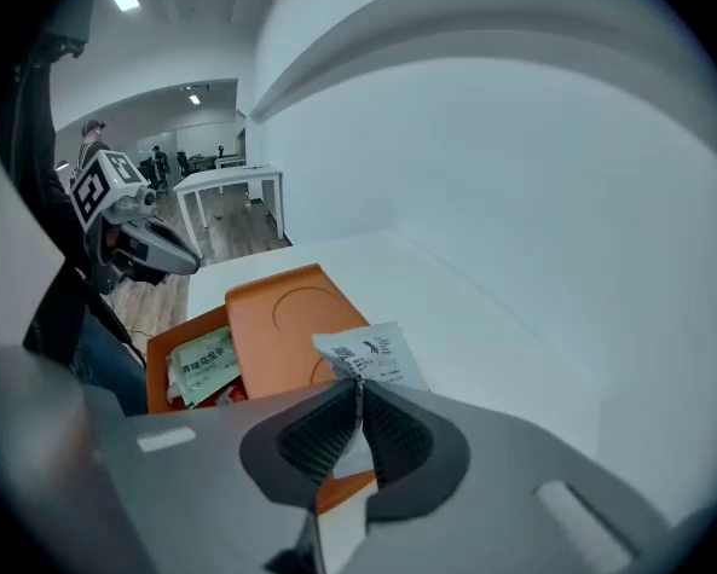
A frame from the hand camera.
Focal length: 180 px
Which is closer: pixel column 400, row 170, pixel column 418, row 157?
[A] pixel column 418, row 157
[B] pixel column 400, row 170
A
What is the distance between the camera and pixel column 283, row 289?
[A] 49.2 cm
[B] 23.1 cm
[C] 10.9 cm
B
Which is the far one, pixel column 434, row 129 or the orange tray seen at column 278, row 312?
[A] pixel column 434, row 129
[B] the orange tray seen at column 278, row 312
A
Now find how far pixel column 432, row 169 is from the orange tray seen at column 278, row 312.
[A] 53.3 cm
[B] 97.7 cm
A
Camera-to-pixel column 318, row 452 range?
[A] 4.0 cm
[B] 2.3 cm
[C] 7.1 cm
C
